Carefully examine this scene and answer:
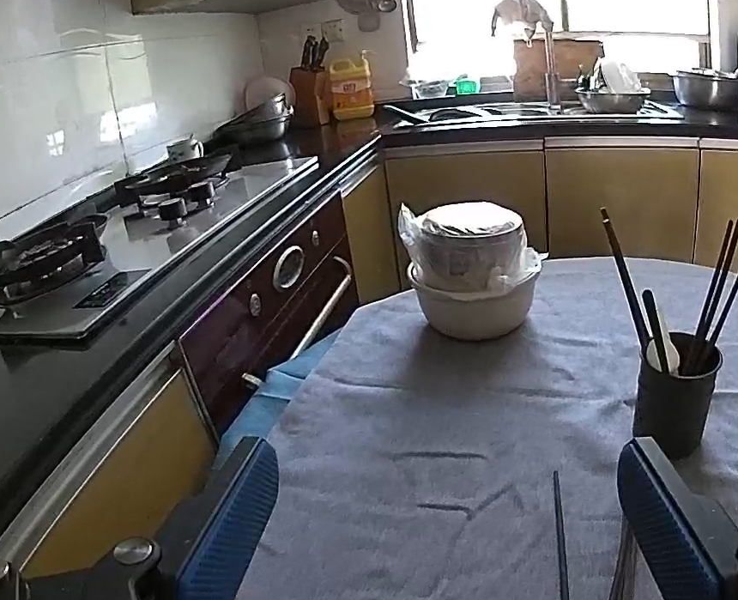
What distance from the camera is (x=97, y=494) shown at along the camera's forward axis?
16.21 inches

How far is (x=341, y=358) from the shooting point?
0.71 m

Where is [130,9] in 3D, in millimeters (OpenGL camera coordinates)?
(-654, 750, -1130)

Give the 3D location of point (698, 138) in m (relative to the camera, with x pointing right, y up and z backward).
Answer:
(0.834, 0.425, -1.116)

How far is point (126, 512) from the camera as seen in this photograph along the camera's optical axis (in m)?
0.44

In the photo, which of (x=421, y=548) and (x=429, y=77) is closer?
(x=421, y=548)

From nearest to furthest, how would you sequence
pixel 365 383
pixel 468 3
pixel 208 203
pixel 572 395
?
pixel 572 395
pixel 365 383
pixel 208 203
pixel 468 3

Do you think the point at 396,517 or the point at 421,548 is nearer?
the point at 421,548

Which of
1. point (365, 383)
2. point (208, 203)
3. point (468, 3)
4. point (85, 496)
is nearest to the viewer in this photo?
point (85, 496)

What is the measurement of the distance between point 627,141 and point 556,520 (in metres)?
1.09

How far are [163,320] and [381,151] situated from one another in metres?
0.95

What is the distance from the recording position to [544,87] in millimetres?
1612

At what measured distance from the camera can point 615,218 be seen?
4.178 ft

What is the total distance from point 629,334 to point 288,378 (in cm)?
45.1

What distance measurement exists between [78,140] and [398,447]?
1001 mm

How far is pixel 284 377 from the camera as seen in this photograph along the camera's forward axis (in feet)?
2.19

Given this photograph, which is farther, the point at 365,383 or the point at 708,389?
the point at 365,383

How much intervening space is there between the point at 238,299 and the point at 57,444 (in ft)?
1.11

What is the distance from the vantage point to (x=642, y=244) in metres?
1.28

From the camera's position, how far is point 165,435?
51.7cm

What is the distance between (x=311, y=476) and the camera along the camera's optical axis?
0.51m

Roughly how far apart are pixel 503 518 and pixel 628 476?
1.175ft

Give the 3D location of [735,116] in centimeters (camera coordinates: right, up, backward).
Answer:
(104.9, 55.1, -119.6)
